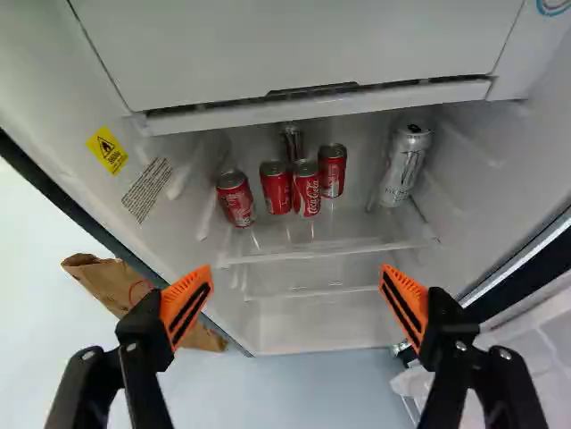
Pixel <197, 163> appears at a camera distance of 13.2 inches.
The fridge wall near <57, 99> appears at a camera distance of 5.4 inches.
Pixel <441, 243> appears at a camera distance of 14.6 inches.
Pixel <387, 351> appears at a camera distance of 23.6 inches.
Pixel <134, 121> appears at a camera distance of 8.0 inches.
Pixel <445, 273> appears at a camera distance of 14.5 inches.
